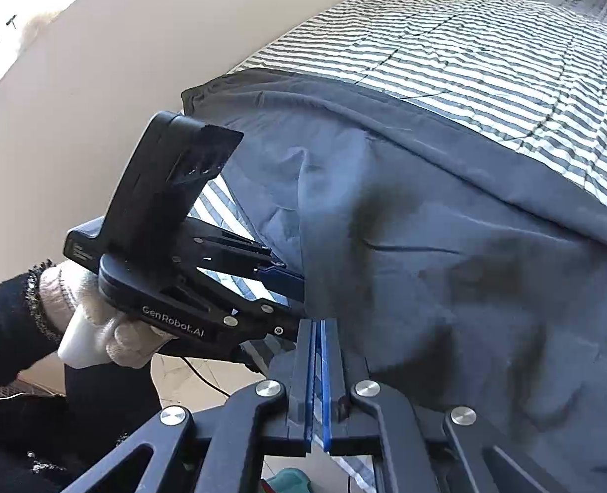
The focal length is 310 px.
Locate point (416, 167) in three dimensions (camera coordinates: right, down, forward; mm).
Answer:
(104, -74, 269)

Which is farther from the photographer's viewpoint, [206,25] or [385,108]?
[206,25]

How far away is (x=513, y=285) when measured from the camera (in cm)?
17.6

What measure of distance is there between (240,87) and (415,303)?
509 millimetres

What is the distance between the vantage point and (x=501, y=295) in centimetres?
17.7

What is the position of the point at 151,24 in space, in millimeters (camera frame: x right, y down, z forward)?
(-384, -546, 549)

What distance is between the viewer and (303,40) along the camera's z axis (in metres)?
0.606

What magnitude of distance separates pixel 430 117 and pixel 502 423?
0.299 meters

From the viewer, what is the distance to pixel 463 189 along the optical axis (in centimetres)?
23.5

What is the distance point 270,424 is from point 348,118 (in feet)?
1.142

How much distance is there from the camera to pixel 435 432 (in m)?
0.061

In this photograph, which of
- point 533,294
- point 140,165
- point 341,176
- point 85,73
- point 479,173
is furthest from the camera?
point 85,73

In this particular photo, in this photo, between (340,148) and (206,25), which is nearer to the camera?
(340,148)

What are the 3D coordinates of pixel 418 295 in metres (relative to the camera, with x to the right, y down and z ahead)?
(0.081, 0.035, 0.204)

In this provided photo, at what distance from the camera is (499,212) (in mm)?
209

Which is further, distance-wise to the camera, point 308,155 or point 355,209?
point 308,155

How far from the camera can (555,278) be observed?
161 millimetres

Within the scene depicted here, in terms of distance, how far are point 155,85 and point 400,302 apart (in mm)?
788

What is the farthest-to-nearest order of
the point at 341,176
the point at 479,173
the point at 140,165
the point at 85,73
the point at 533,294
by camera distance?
the point at 85,73, the point at 341,176, the point at 479,173, the point at 533,294, the point at 140,165

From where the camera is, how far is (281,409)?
7.4 cm

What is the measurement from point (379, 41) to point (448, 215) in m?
0.427

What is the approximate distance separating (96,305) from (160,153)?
0.313 ft

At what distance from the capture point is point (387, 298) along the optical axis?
0.706 feet
